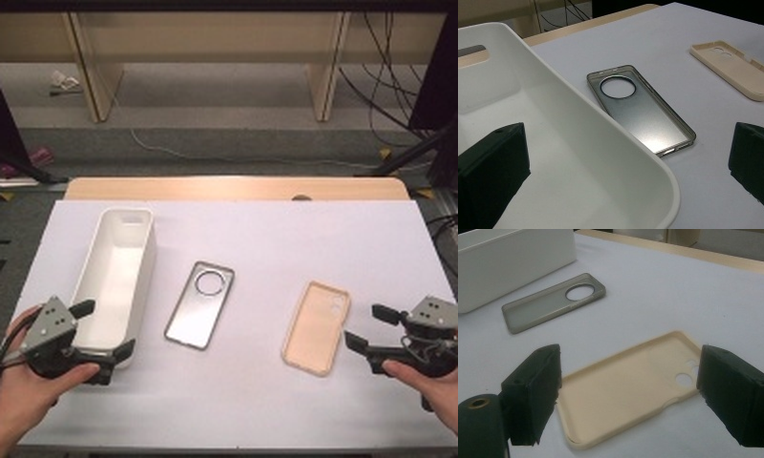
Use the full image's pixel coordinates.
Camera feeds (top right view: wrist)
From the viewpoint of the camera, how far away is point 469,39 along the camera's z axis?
0.775ft

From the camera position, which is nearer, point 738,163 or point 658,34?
point 738,163

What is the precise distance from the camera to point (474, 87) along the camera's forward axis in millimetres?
263

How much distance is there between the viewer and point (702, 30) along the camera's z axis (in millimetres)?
479

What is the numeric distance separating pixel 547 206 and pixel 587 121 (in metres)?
0.089

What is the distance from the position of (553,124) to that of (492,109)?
97 mm

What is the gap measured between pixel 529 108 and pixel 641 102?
15.1cm

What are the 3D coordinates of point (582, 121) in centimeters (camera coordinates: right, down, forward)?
(-2.2, 0.6, 16.1)

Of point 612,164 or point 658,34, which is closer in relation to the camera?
point 612,164

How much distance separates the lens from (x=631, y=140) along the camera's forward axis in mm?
116

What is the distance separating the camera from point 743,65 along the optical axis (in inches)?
14.36

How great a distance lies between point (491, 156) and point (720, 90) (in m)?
0.323

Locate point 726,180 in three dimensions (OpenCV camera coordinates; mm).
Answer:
(113, 65, 202)

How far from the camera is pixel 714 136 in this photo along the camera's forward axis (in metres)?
0.244

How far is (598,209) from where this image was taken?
0.590ft

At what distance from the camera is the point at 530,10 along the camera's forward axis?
1.586 metres

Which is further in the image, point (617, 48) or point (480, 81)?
point (617, 48)
